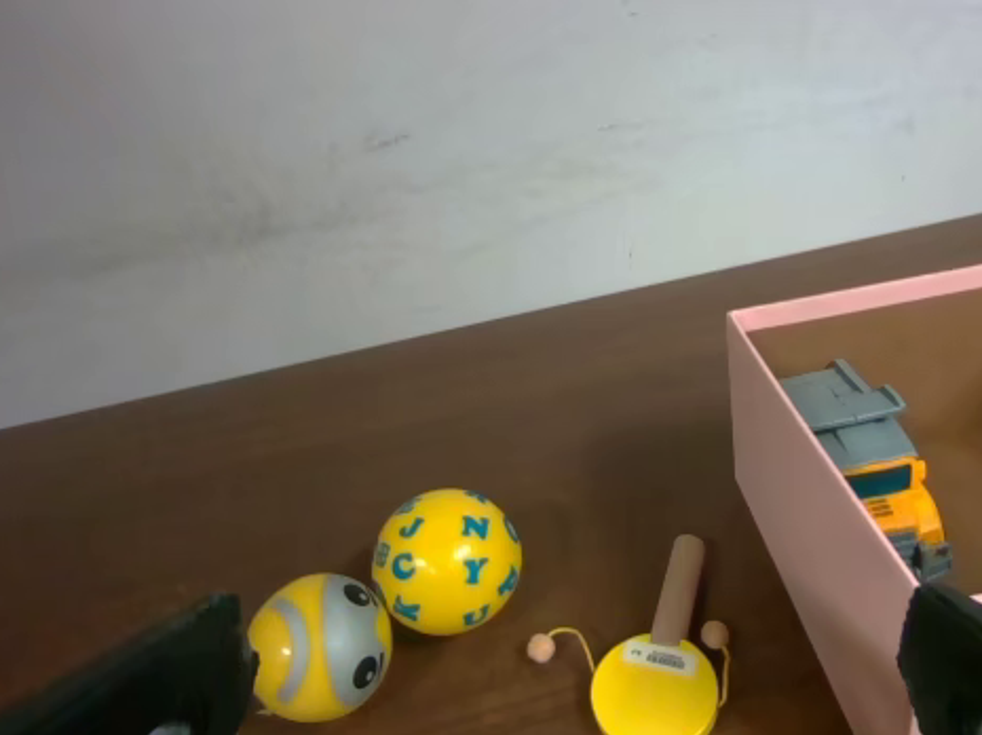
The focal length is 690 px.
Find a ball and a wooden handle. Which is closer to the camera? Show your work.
Ball: pixel (446, 550), depth ≈ 28.1 cm
Wooden handle: pixel (687, 556), depth ≈ 31.4 cm
Comparison: 28.1 < 31.4
Closer to the camera: ball
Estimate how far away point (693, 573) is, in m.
0.31
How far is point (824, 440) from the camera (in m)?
0.29
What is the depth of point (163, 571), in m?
0.39
